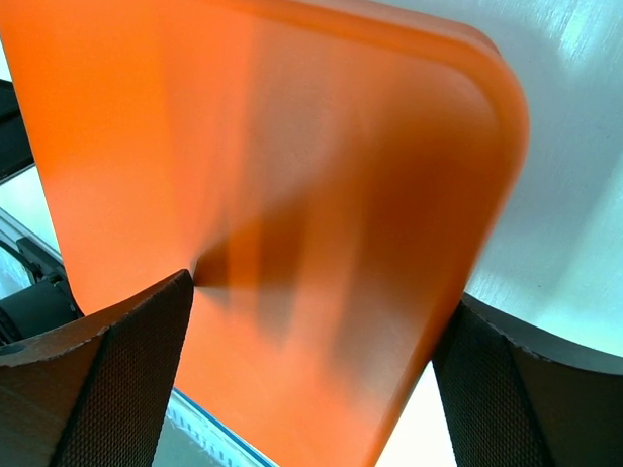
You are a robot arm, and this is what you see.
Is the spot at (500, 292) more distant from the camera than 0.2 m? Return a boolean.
false
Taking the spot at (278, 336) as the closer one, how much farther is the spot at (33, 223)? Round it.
0.30 m
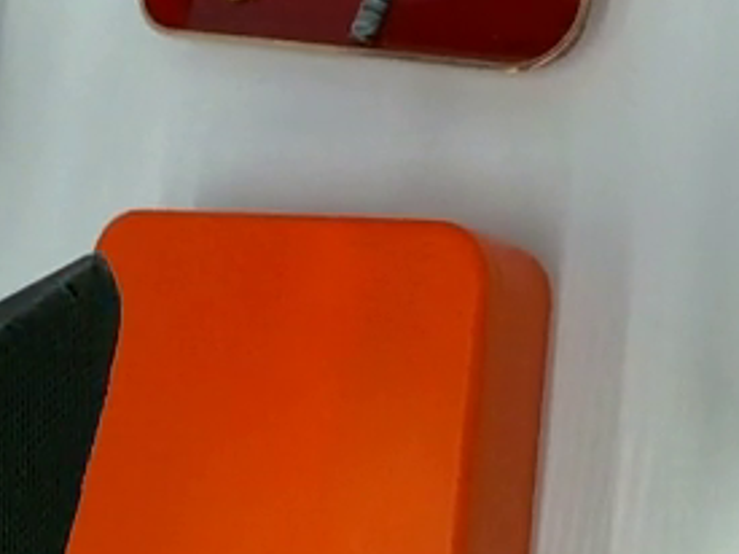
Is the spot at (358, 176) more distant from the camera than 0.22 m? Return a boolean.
true
